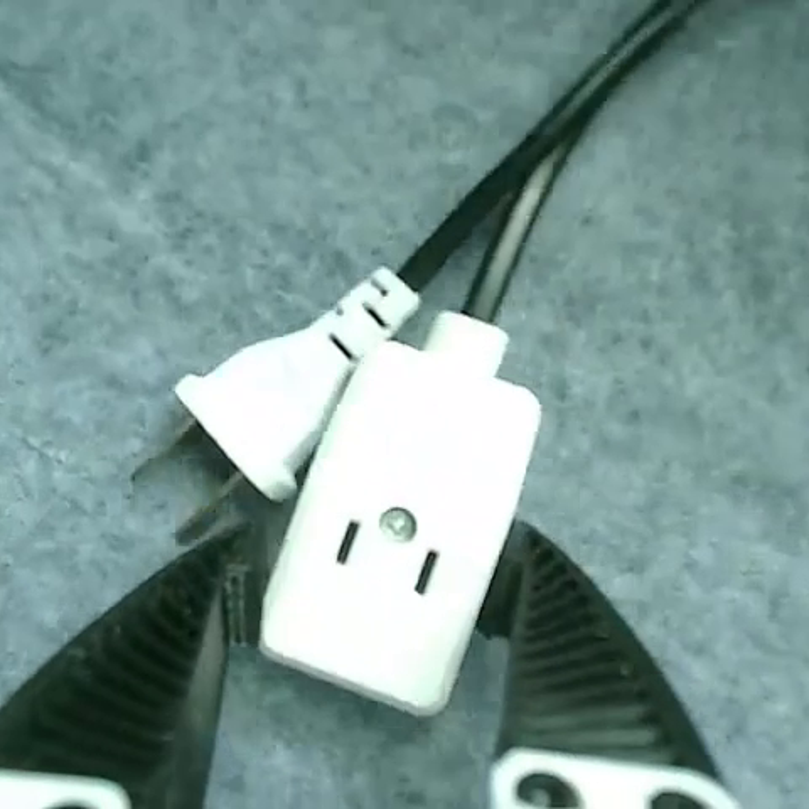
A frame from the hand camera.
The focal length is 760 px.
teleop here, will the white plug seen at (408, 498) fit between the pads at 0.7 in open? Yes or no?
no
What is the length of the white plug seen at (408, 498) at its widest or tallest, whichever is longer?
about 5.5 cm
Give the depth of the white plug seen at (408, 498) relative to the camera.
about 10.5 cm
